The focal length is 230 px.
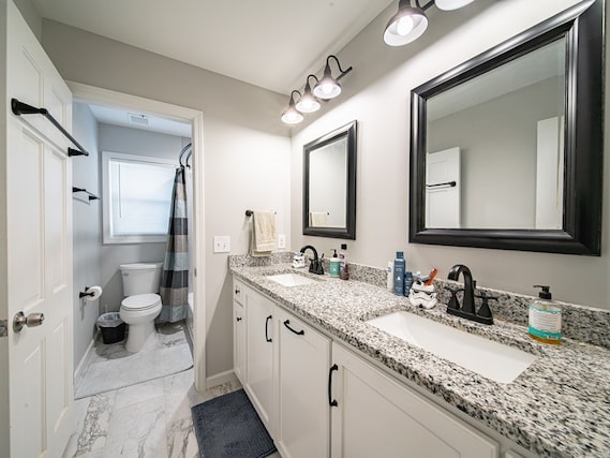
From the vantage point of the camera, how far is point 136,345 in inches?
87.0

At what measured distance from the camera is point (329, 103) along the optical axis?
5.69 feet

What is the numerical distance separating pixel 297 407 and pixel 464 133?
1.42 meters

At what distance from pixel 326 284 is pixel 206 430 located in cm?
114

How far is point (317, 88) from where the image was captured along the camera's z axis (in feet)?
4.90

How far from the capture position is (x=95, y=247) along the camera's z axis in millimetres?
2477

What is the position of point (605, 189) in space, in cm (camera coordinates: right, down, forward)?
(88, -12, 71)

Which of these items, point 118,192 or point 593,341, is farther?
point 118,192

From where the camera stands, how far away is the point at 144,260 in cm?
294

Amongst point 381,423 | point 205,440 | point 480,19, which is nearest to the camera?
point 381,423

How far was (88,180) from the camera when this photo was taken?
7.37 feet

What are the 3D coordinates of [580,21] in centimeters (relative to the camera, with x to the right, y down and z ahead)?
(85, -64, 73)

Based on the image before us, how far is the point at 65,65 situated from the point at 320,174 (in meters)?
1.74

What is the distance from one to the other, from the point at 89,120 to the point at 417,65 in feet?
9.85

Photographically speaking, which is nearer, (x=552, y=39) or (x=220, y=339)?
(x=552, y=39)

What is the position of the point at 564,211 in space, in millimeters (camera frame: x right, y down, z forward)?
(836, -55, 768)

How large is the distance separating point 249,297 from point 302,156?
125 cm

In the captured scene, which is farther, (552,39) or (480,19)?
(480,19)

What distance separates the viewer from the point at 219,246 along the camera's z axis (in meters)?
1.84

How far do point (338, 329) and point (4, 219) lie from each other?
1.16m

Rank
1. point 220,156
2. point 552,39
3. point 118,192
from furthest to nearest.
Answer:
1. point 118,192
2. point 220,156
3. point 552,39

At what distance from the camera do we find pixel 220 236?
1.84 m

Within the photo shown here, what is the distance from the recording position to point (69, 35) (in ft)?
4.52
